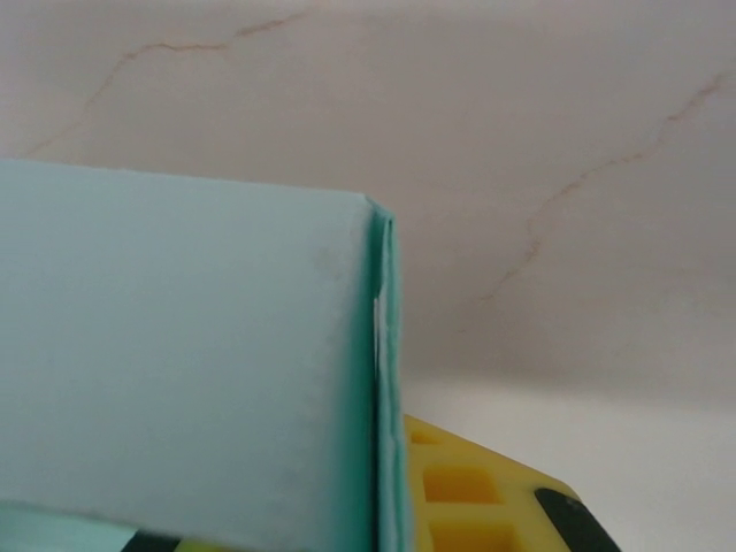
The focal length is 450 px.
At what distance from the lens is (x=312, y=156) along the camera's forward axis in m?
0.148

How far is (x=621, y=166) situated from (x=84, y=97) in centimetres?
18.8

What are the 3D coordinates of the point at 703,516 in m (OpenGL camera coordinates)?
(0.091, -0.065, -0.120)

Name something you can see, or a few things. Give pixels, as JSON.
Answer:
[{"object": "paper box", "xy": [173, 355]}]

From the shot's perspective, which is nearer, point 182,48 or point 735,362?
point 735,362

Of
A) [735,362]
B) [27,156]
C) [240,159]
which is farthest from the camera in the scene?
[27,156]

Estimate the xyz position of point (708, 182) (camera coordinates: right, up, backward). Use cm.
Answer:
(9.4, 2.6, -12.2)

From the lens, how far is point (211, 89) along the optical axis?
0.157m

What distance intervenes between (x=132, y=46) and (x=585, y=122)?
159mm

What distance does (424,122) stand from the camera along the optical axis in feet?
0.460

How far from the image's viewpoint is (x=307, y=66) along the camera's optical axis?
0.149 metres

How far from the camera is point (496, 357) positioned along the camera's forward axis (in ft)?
0.438

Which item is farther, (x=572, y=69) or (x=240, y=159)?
(x=240, y=159)

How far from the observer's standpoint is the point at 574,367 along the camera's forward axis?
0.129 metres

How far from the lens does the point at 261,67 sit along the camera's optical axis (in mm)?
153

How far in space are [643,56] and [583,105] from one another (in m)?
0.020

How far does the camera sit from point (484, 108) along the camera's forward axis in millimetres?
136

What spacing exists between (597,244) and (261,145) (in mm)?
110
